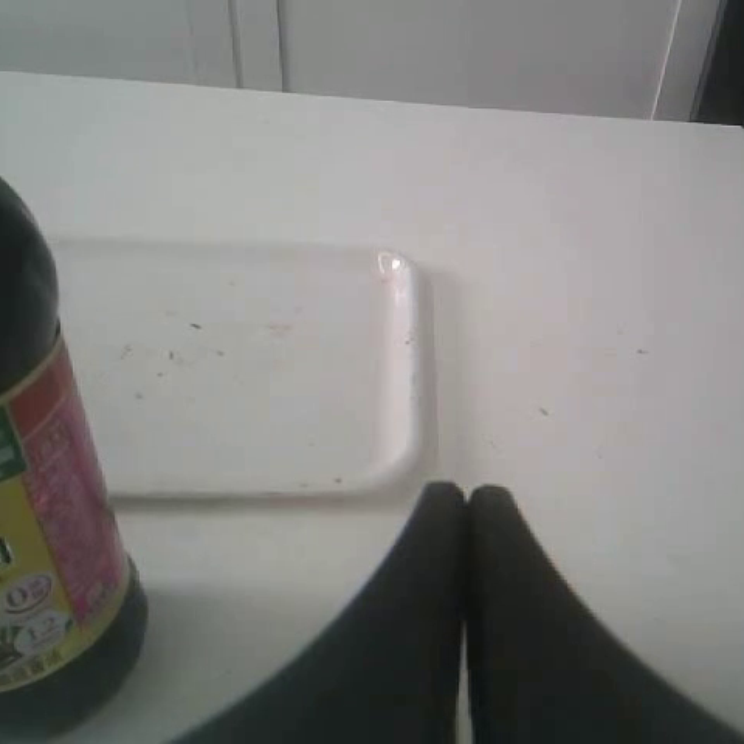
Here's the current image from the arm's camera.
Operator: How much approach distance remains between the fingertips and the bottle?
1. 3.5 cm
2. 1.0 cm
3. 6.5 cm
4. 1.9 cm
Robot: 3. 6.5 cm
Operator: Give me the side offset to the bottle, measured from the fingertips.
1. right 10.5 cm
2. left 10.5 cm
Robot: 2. left 10.5 cm
